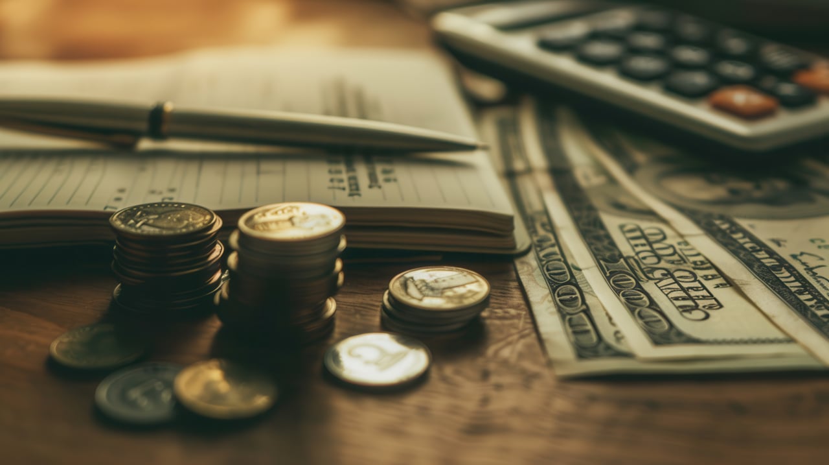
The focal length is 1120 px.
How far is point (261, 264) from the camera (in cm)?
22.4
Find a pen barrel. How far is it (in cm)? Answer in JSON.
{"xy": [307, 131], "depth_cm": 29.6}
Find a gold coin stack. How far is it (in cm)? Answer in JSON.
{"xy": [284, 272], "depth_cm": 22.5}
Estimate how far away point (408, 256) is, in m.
0.27
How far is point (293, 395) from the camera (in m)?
0.22
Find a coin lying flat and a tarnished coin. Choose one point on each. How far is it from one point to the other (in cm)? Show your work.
Coin lying flat: pixel (162, 219), depth ≈ 24.1 cm
Tarnished coin: pixel (378, 360), depth ≈ 22.4 cm
Gap across the image ≈ 5.5 cm
Depth gap = 24.1 − 22.4 = 1.7 cm
Straight-line distance = √(gap across the image² + depth gap²) = √(5.5² + 1.7²) = 5.8 cm
